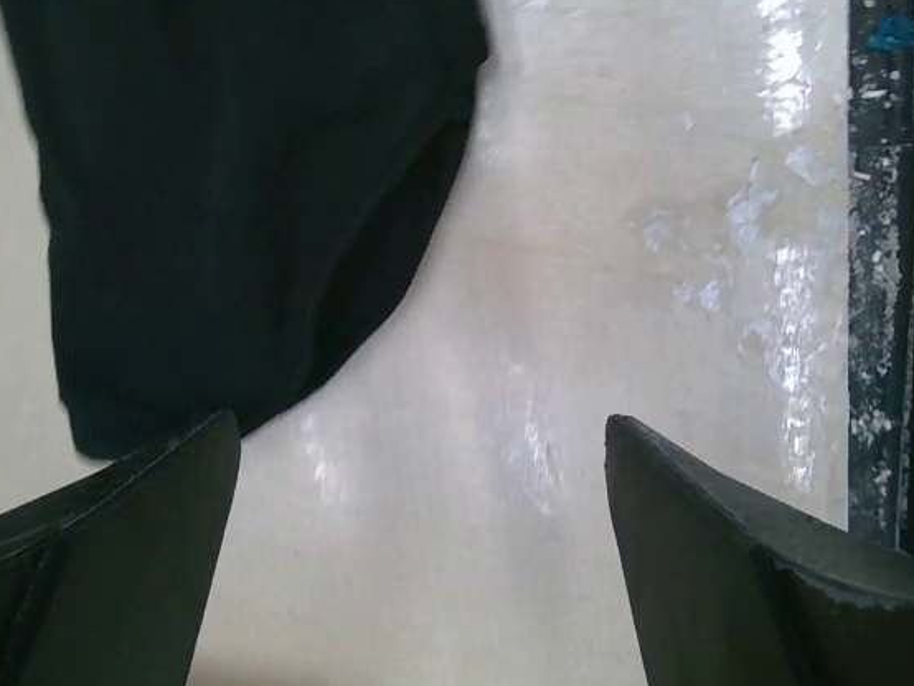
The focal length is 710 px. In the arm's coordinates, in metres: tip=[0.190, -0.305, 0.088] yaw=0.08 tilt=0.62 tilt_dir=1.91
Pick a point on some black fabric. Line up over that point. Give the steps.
Black fabric: at (253, 48)
Spot straight below the gripper: (476, 330)
Gap right in the picture ~ -0.064 m
Gap up in the picture ~ 0.084 m
Picture right, in the arm's axes = (cos(yaw), sin(yaw)) = (cos(0.08), sin(0.08)) = (0.997, 0.080)
Picture up, in the arm's axes = (-sin(yaw), cos(yaw)) = (-0.080, 0.997)
Move = gap right * picture right + gap up * picture up = -0.064 * (0.997, 0.080) + 0.084 * (-0.080, 0.997) = (-0.071, 0.079) m
Target = tip + move = (0.190, -0.305) + (-0.071, 0.079) = (0.119, -0.226) m
Length of the move = sqrt((-0.071)**2 + 0.079**2) = 0.106 m
Already lined up (within 0.02 m)? 0.106 >= 0.02, so no
